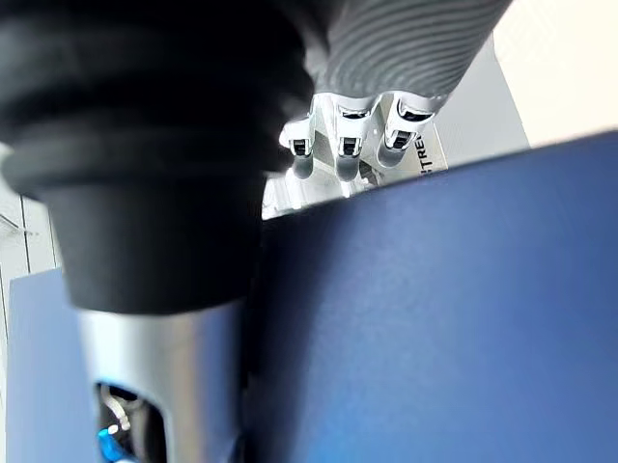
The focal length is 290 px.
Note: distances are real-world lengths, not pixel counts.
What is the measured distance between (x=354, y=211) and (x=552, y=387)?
6.0 centimetres

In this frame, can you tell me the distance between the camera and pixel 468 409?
0.228 feet

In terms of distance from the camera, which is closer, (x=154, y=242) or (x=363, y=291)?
(x=154, y=242)

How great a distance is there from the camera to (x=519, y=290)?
68 millimetres

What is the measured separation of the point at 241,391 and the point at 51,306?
0.137 meters

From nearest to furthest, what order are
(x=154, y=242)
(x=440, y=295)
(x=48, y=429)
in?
(x=154, y=242), (x=440, y=295), (x=48, y=429)

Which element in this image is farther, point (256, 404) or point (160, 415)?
point (256, 404)

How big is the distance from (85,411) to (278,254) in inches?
3.64

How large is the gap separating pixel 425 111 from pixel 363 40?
43mm

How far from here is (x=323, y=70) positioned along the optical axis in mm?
74

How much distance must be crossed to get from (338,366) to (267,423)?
1.20 inches

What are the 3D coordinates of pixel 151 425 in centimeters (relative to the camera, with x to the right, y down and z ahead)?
(-3.2, 3.9, 6.2)

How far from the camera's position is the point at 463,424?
0.069m

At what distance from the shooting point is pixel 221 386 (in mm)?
77

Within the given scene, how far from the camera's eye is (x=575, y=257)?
0.064m

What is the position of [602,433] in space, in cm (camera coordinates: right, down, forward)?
(6.0, 3.8, 5.5)

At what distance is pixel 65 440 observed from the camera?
10.5 cm

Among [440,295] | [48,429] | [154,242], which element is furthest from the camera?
[48,429]

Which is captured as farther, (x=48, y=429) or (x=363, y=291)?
(x=48, y=429)

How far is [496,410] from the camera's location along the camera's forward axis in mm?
67

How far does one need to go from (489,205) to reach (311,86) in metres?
0.053

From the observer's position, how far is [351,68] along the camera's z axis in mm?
87

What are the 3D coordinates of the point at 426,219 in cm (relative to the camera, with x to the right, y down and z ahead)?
(3.3, -0.6, 7.7)
